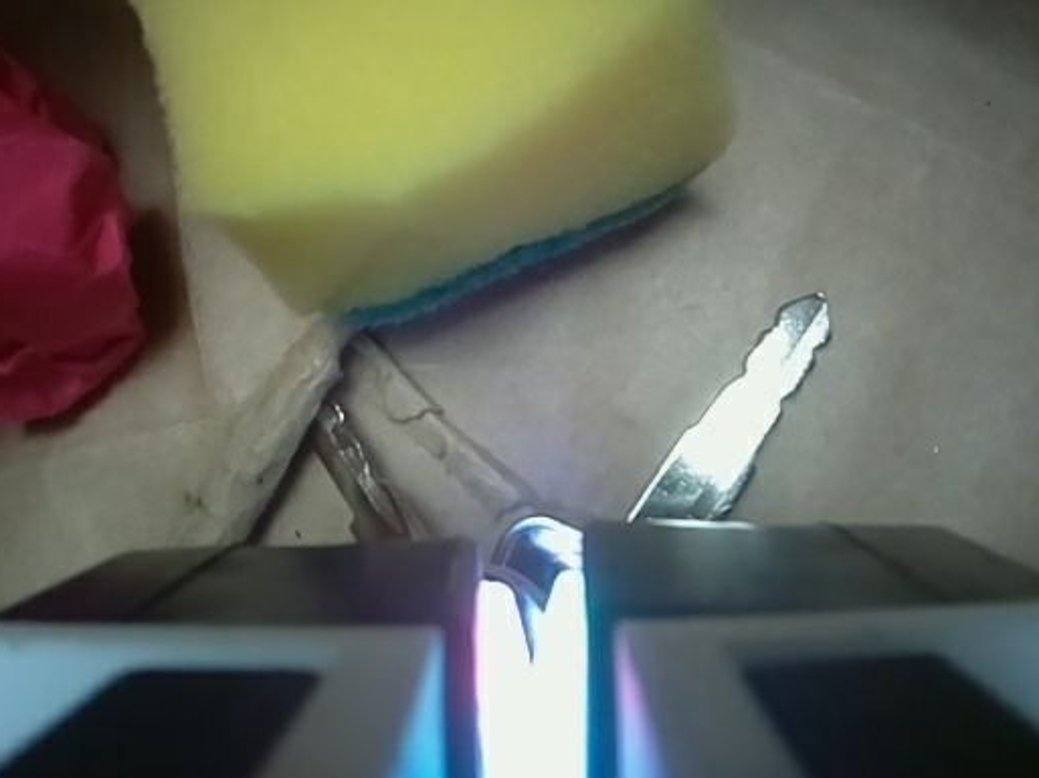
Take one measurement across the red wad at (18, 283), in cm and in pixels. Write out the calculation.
True span: about 4.2 cm
Edges: (18, 63), (18, 423)
Span in the image = 423 - 63 = 360 px
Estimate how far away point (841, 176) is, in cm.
7.8
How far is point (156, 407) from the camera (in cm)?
8.2
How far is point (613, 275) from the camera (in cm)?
8.1
